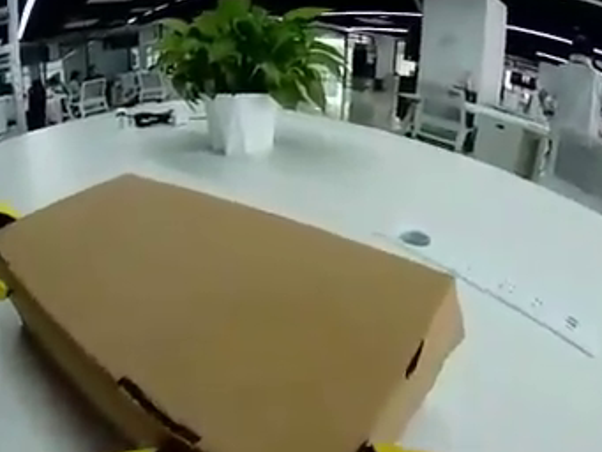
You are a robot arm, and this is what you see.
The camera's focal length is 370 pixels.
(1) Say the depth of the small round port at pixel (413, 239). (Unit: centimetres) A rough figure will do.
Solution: Roughly 44 centimetres
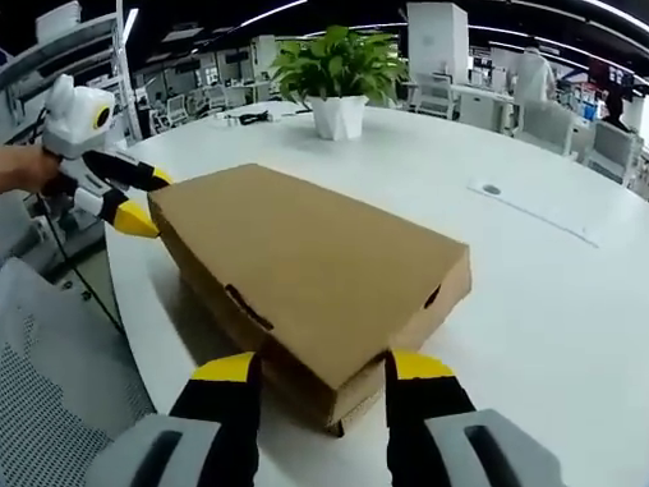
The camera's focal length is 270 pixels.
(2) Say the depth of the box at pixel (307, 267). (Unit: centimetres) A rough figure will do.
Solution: Roughly 15 centimetres
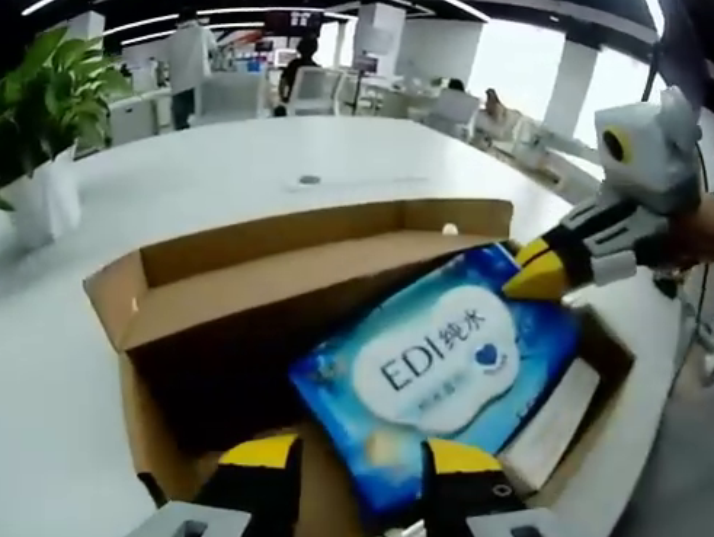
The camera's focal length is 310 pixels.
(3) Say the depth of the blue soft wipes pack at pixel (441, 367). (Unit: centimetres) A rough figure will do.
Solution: Roughly 16 centimetres
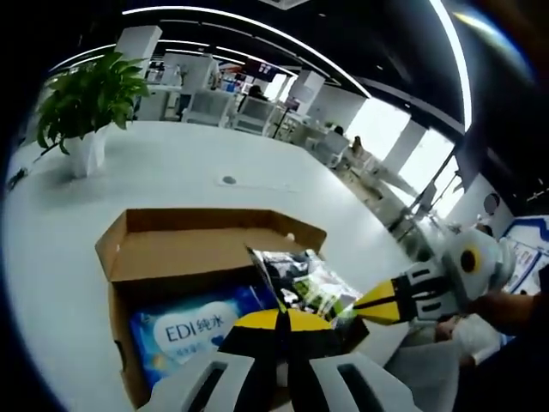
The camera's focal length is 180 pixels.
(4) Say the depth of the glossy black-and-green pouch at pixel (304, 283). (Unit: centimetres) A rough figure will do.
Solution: Roughly 17 centimetres
